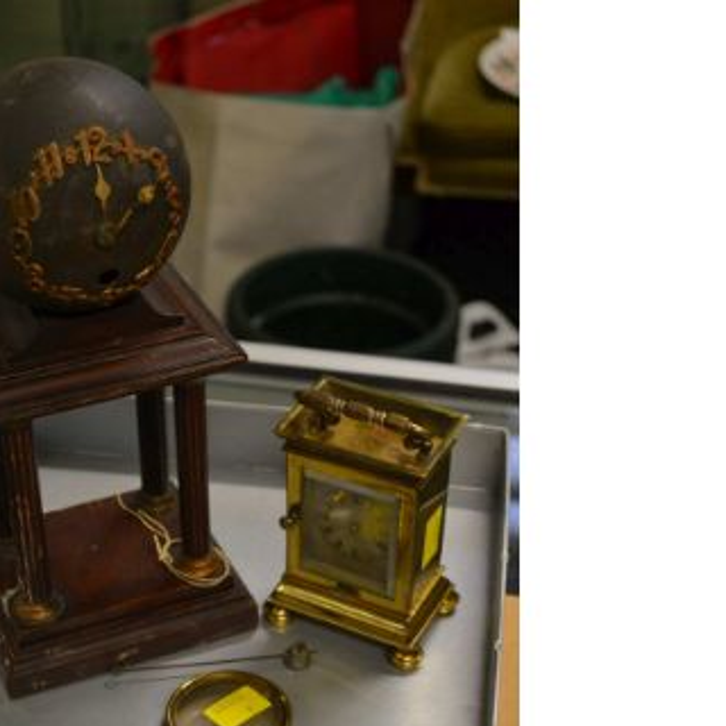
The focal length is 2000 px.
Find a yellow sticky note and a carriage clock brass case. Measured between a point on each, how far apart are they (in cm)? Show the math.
Yellow sticky note: at (237, 708), depth: about 91.5 cm
Carriage clock brass case: at (366, 516), depth: about 91.8 cm
Difference in the image plane: about 10.6 cm
Depth difference = 91.8 - 91.5 = 0.3 cm
Total distance = sqrt(difference in the image plane^2 + depth difference^2) = sqrt(10.6^2 + 0.3^2) = 10.6 cm
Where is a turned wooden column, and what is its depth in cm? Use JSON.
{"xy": [26, 525], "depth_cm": 89.4}
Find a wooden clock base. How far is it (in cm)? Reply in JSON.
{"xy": [96, 597], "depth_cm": 93.9}
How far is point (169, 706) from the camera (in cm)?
91.3
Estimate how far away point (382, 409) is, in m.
0.921
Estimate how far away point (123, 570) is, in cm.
95.4
